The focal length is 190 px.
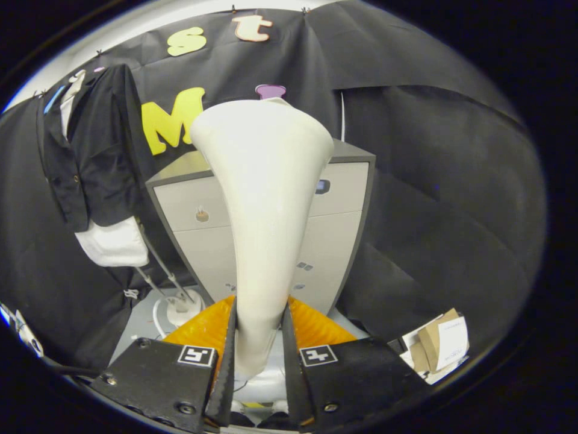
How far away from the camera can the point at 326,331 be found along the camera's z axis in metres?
0.088

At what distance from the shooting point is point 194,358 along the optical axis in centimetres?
5.0

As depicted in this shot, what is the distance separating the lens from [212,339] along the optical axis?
0.246 feet

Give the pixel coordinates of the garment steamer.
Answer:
[263,181]

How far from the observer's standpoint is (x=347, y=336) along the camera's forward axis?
8.2 centimetres

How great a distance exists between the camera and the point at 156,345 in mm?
50

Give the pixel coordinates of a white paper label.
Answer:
[452, 342]

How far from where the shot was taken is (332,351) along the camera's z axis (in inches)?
2.44

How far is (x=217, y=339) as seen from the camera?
7.6 centimetres
